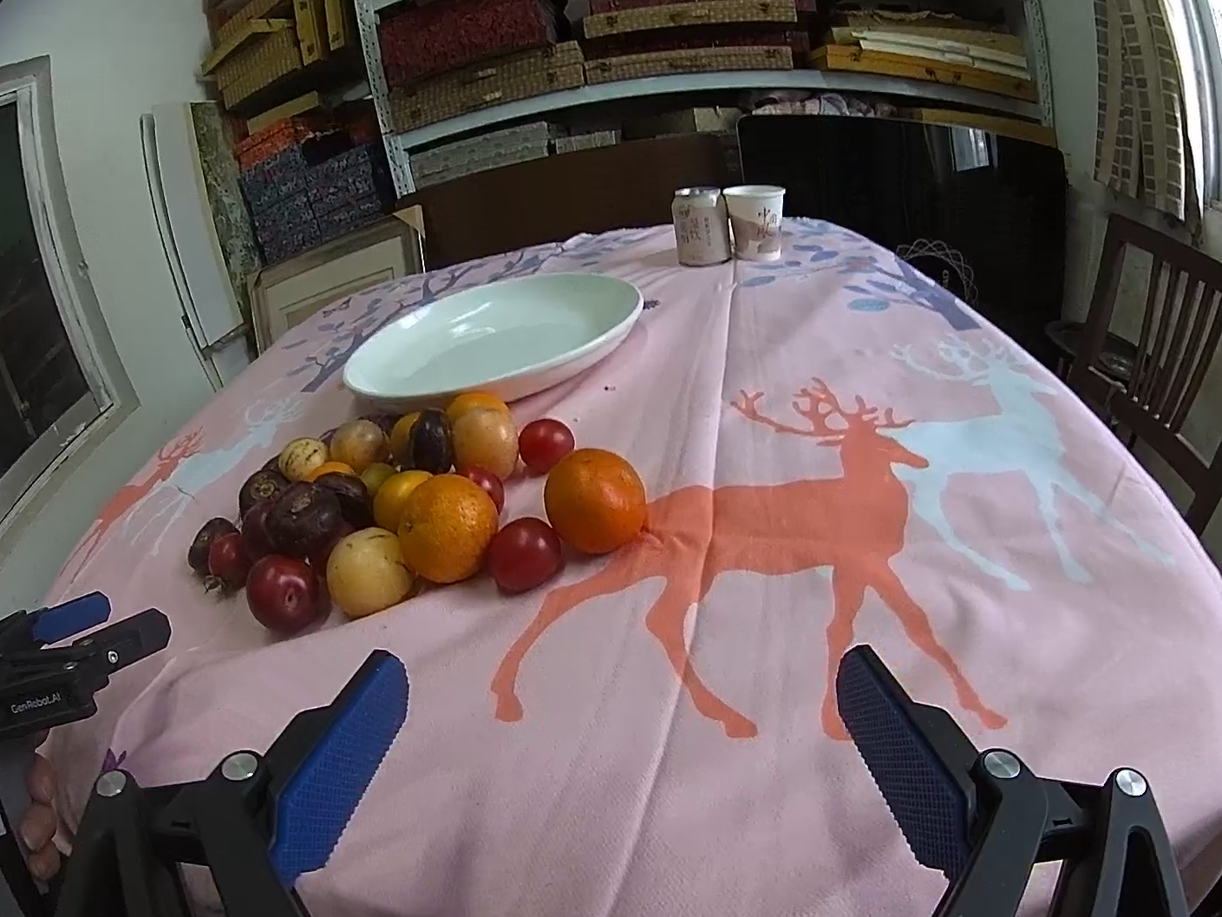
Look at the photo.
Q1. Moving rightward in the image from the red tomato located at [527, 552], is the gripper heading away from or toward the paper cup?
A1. toward

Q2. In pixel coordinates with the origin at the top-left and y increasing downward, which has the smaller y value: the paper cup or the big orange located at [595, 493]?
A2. the paper cup

